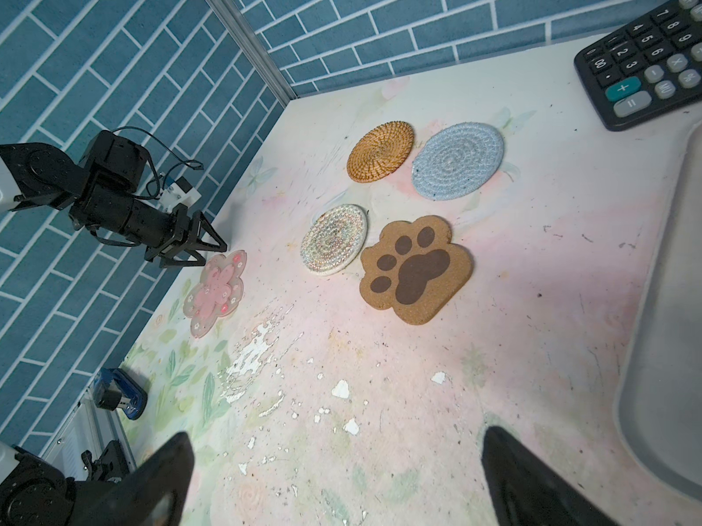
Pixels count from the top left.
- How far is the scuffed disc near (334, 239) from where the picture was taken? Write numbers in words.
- forty-one centimetres
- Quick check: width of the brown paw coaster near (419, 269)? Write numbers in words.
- eleven centimetres
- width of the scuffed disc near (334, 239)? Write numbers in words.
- eleven centimetres
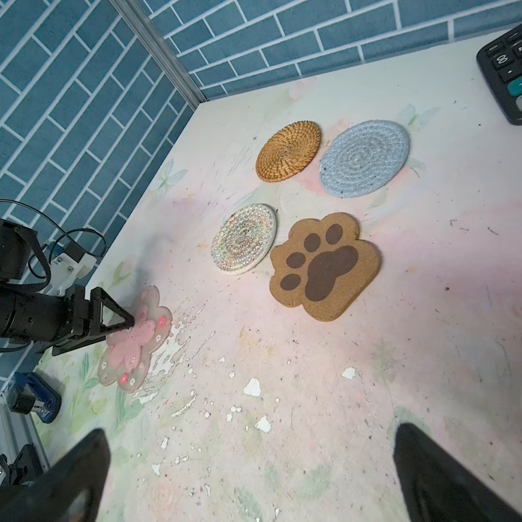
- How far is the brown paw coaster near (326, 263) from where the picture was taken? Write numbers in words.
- thirty-two centimetres
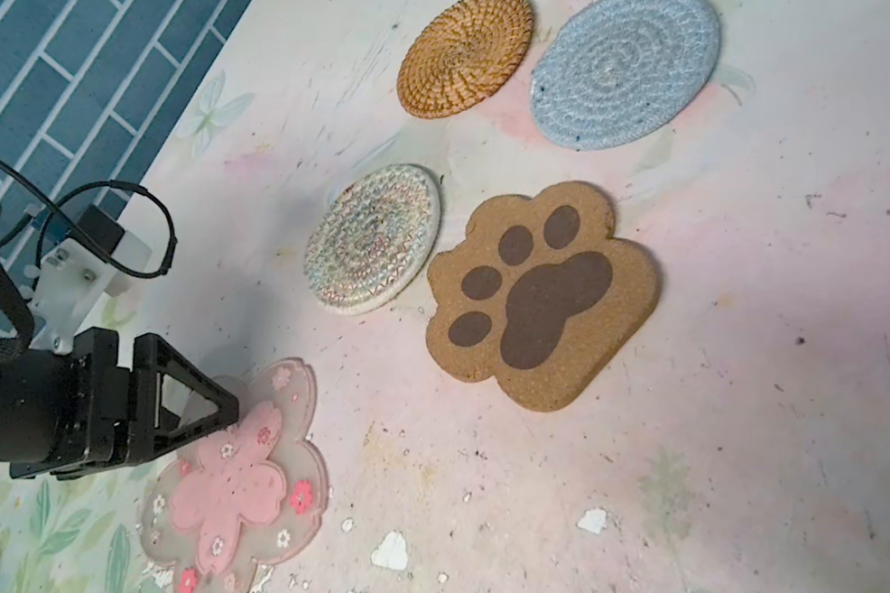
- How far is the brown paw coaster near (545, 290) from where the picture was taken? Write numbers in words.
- thirty-two centimetres
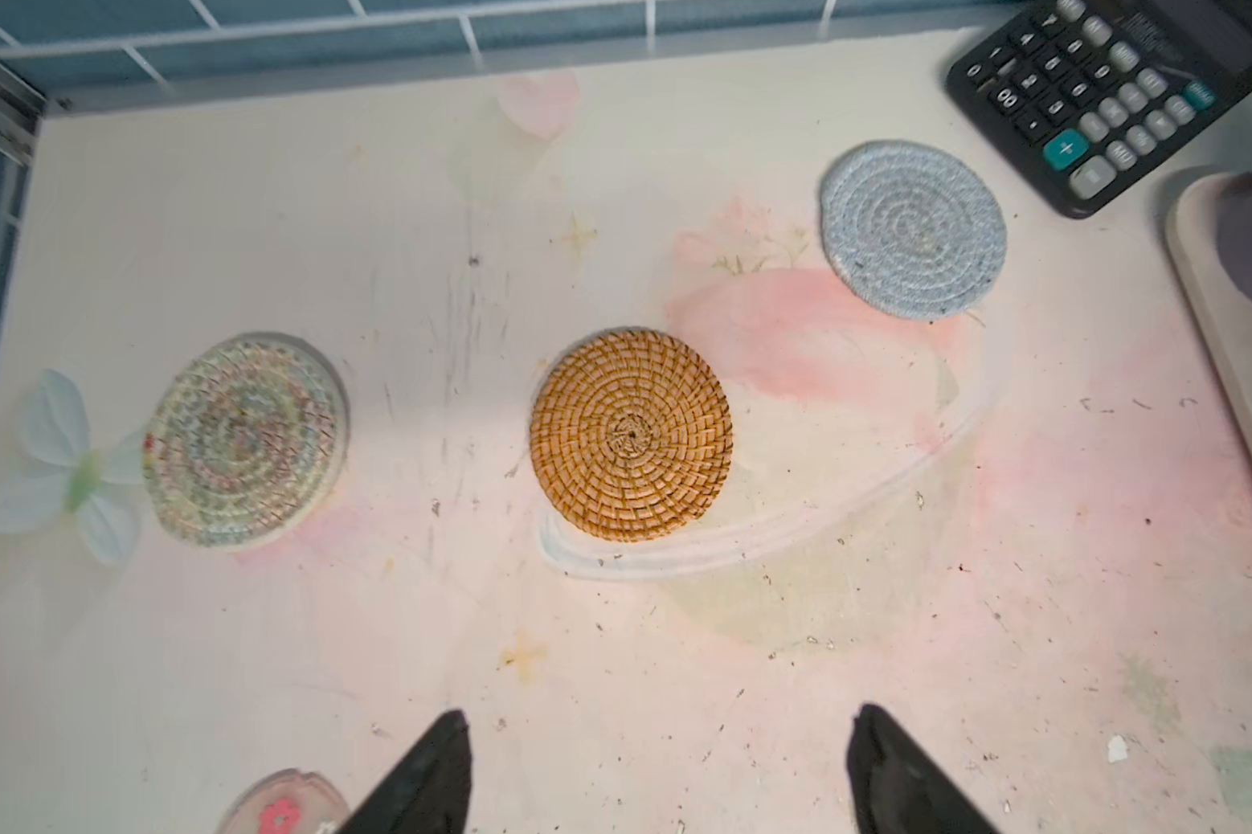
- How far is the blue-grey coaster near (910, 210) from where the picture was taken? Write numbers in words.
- thirty-three centimetres
